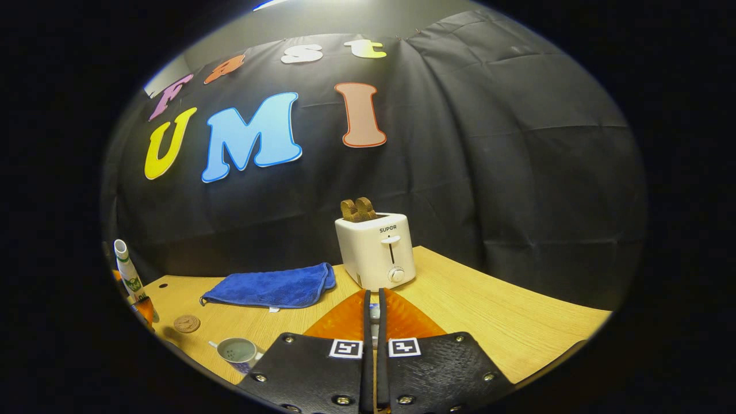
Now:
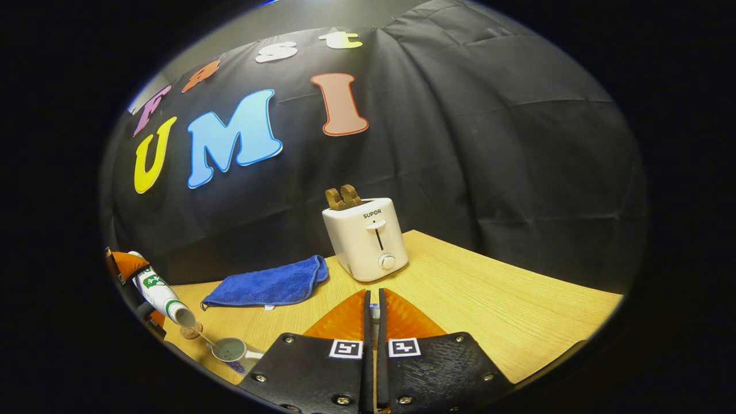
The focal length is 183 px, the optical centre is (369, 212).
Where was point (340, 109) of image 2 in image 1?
[361, 120]
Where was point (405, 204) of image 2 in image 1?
[414, 220]
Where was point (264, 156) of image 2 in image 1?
[283, 159]
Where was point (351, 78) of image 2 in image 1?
[373, 90]
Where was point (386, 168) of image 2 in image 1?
[400, 183]
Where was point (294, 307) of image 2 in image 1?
[300, 311]
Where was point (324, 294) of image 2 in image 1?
[331, 301]
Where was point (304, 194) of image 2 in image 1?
[318, 201]
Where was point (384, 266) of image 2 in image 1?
[393, 279]
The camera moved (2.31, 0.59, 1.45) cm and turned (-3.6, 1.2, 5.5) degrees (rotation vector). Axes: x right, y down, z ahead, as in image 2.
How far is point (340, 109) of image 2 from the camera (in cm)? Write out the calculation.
Same point in image 1: (361, 120)
Lens distortion: too large to triangulate
Depth by eye ≈ 54.9 cm
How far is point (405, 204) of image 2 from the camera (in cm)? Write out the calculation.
Same point in image 1: (414, 220)
Lens distortion: small
With the camera's turn undone = (414, 220) rotated by (3.6, -1.2, -5.5) degrees = (410, 204)
Shift in x = 410 - 405 = 5 px, too small to triangulate
Depth by eye ≈ 63.1 cm
